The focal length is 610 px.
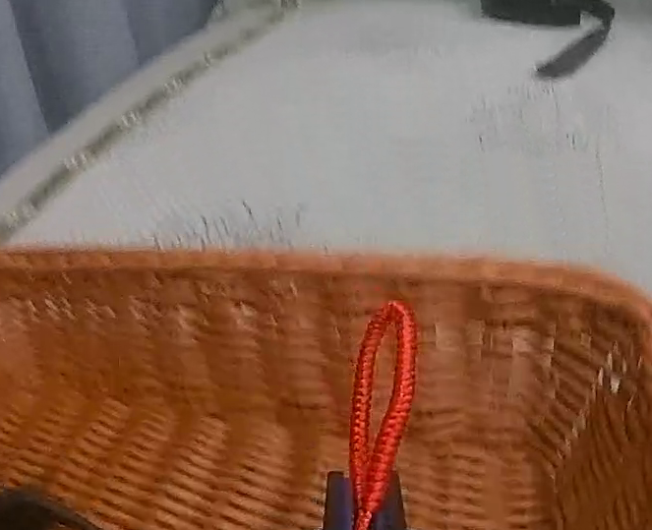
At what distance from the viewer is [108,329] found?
0.768 feet

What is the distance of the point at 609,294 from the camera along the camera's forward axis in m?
0.168

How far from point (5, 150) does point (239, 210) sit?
424 mm

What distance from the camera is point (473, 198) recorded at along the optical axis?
353 mm

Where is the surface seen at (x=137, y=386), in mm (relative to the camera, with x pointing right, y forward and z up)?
(-78, 237, -48)

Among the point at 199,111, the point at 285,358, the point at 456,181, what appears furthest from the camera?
the point at 199,111

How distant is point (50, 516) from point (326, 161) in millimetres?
308

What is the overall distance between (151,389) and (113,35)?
0.662m

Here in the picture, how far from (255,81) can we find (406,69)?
151 millimetres

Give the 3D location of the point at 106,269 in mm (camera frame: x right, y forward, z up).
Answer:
(-84, 223, 0)

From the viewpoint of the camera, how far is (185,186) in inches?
16.39

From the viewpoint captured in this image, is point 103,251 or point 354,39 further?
point 354,39

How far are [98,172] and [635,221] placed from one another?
394 millimetres

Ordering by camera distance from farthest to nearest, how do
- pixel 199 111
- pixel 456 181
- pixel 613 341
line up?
pixel 199 111, pixel 456 181, pixel 613 341

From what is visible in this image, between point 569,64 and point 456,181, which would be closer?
point 456,181

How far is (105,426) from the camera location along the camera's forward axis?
226mm

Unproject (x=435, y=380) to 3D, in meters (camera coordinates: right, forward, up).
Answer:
(0.036, 0.198, -0.038)

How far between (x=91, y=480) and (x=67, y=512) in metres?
0.050

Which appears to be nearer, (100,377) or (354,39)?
(100,377)

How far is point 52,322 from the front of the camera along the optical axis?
0.798ft

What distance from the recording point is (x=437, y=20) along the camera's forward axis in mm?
737

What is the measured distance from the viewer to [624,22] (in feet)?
2.361

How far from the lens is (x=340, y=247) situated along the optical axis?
0.327m
